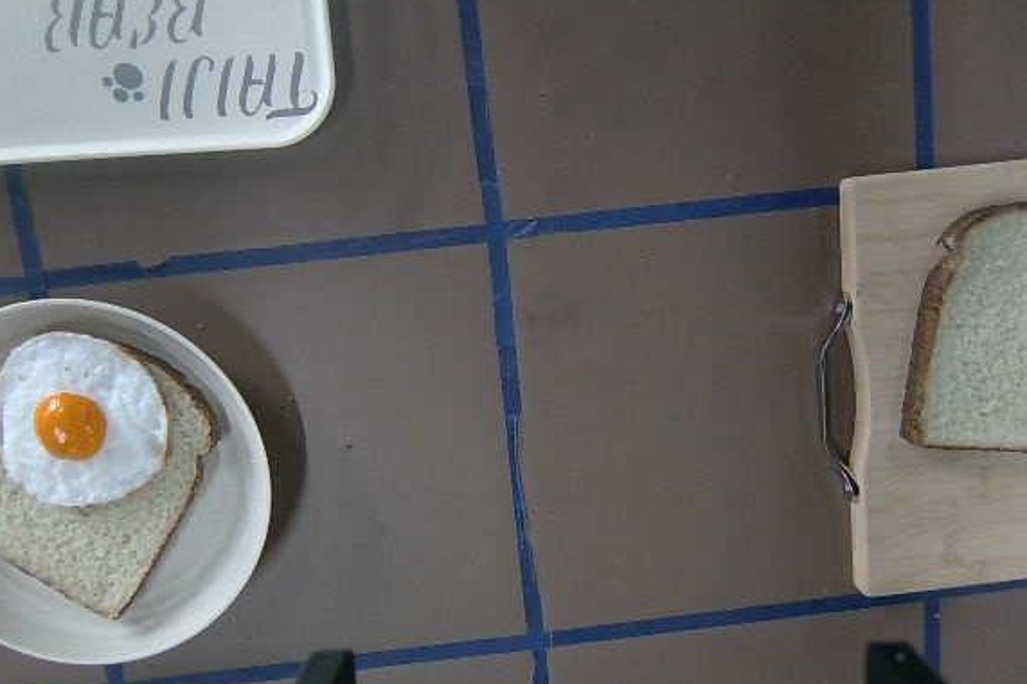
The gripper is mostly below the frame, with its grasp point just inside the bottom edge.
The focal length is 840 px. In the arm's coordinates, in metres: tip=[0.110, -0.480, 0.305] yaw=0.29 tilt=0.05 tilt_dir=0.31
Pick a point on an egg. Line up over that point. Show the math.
Egg: pixel (78, 416)
Spot straight below the gripper: (538, 406)
Offset right in the image ~ -0.236 m
Offset up in the image ~ 0.008 m
Image right, in the arm's axes = (cos(yaw), sin(yaw)) = (cos(0.29), sin(0.29)) = (0.958, 0.286)
Image up, in the arm's axes = (-sin(yaw), cos(yaw)) = (-0.286, 0.958)
Move = offset right * image right + offset up * image up = -0.236 * (0.958, 0.286) + 0.008 * (-0.286, 0.958) = (-0.228, -0.060) m
Goal = tip + move = (0.110, -0.480) + (-0.228, -0.060) = (-0.118, -0.540) m
Distance to move = sqrt((-0.228)**2 + (-0.060)**2) = 0.236 m
Already lined up (within 0.02 m)? 0.236 >= 0.02, so no
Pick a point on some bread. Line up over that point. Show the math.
Bread: pixel (1017, 308)
Spot straight below the gripper: (538, 406)
Offset right in the image ~ 0.258 m
Offset up in the image ~ 0.048 m
Image right, in the arm's axes = (cos(yaw), sin(yaw)) = (cos(0.29), sin(0.29)) = (0.958, 0.286)
Image up, in the arm's axes = (-sin(yaw), cos(yaw)) = (-0.286, 0.958)
Move = offset right * image right + offset up * image up = 0.258 * (0.958, 0.286) + 0.048 * (-0.286, 0.958) = (0.233, 0.120) m
Goal = tip + move = (0.110, -0.480) + (0.233, 0.120) = (0.343, -0.360) m
Distance to move = sqrt(0.233**2 + 0.120**2) = 0.262 m
Already lined up (within 0.02 m)? 0.262 >= 0.02, so no
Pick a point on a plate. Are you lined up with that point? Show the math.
Plate: pixel (202, 571)
Spot straight below the gripper: (538, 406)
Offset right in the image ~ -0.189 m
Offset up in the image ~ -0.085 m
Image right, in the arm's axes = (cos(yaw), sin(yaw)) = (cos(0.29), sin(0.29)) = (0.958, 0.286)
Image up, in the arm's axes = (-sin(yaw), cos(yaw)) = (-0.286, 0.958)
Move = offset right * image right + offset up * image up = -0.189 * (0.958, 0.286) + (-0.085) * (-0.286, 0.958) = (-0.157, -0.135) m
Goal = tip + move = (0.110, -0.480) + (-0.157, -0.135) = (-0.047, -0.615) m
Distance to move = sqrt((-0.157)**2 + (-0.135)**2) = 0.207 m
Lined up (within 0.02 m)? 0.207 >= 0.02, so no
